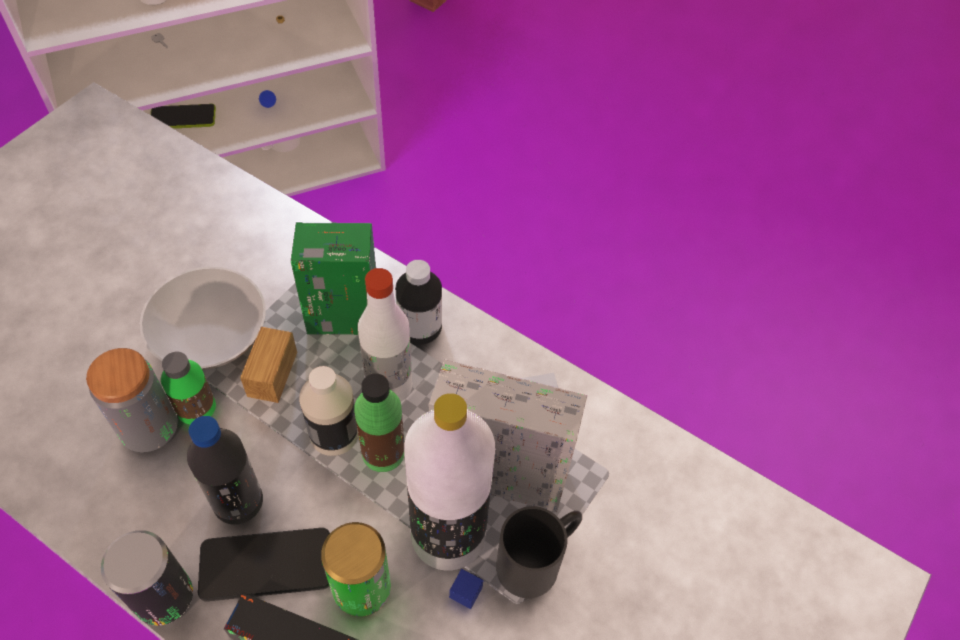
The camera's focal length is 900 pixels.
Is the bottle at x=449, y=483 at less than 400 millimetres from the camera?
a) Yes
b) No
b) No
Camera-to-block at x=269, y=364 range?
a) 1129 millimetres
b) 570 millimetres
a) 1129 millimetres
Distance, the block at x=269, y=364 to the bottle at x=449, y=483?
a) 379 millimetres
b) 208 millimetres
a) 379 millimetres
